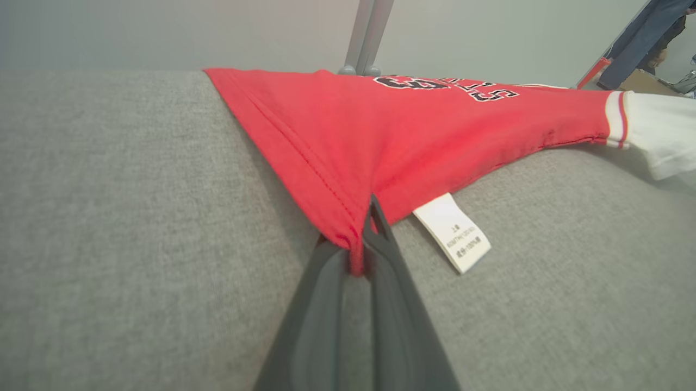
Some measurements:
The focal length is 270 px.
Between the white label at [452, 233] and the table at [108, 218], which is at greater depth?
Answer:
The white label
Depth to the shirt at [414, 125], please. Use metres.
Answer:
0.154 m
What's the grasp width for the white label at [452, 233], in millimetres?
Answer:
32 mm
